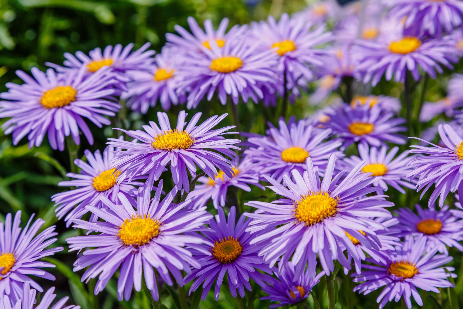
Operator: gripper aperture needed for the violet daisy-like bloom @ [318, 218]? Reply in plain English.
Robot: A grasp on the violet daisy-like bloom @ [318, 218] requires a jaw opening of about 0.044m.
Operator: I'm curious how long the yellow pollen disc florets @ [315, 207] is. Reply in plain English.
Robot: End to end, the yellow pollen disc florets @ [315, 207] span about 0.015m.
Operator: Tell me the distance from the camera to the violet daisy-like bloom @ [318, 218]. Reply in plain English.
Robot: The violet daisy-like bloom @ [318, 218] appears at a camera distance of 0.179m.
